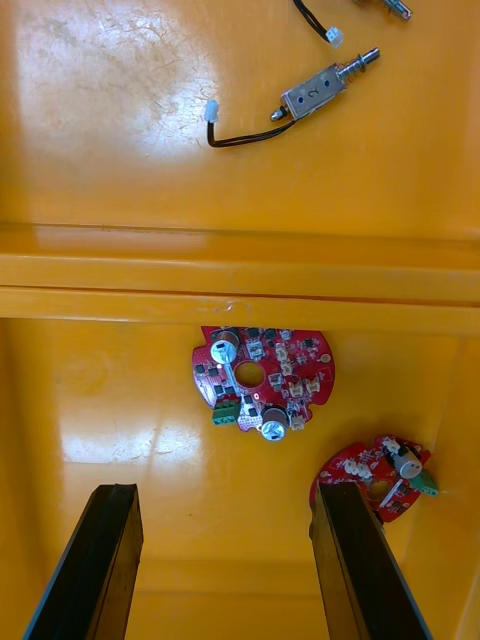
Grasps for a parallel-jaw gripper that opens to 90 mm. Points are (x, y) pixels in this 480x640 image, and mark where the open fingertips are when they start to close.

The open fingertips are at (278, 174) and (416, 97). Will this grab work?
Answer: No

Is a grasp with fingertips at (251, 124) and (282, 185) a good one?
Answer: No

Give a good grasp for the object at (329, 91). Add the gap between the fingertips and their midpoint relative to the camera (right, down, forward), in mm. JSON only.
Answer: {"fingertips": [[302, 57], [336, 122]], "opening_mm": 37, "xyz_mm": [48, -117, 208]}

